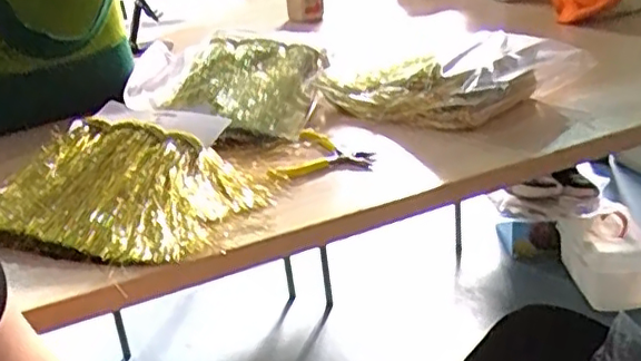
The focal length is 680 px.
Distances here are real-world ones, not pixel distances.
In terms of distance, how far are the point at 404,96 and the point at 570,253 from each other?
1.142 metres

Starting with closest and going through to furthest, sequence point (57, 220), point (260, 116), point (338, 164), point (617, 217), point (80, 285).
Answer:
1. point (80, 285)
2. point (57, 220)
3. point (338, 164)
4. point (260, 116)
5. point (617, 217)

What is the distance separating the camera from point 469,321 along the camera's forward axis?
167.3 cm

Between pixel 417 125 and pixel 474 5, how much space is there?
33.81 inches

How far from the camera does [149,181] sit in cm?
63.3

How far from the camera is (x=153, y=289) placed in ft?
1.751

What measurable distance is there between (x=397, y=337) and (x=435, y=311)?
0.396 feet

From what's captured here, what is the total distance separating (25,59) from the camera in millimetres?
792

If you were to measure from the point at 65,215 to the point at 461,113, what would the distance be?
1.357ft

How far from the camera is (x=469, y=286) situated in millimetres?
1806

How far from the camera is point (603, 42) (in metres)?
1.118

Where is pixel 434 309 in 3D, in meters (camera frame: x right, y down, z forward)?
(0.292, 0.329, 1.739)

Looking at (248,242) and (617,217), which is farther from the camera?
(617,217)

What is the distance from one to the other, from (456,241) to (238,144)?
1.111m

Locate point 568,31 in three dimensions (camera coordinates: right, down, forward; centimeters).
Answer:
(42.5, -25.5, 116.6)

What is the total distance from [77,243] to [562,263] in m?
1.464

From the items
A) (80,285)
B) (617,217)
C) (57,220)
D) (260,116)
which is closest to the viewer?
(80,285)

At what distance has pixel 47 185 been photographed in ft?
2.077

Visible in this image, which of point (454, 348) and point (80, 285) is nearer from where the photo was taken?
point (80, 285)

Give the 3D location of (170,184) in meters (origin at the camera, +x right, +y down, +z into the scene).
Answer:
(-0.139, 0.004, 0.631)

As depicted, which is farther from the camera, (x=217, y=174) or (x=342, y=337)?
(x=342, y=337)

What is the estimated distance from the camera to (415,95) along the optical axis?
759mm

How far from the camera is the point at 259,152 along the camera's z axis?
733mm
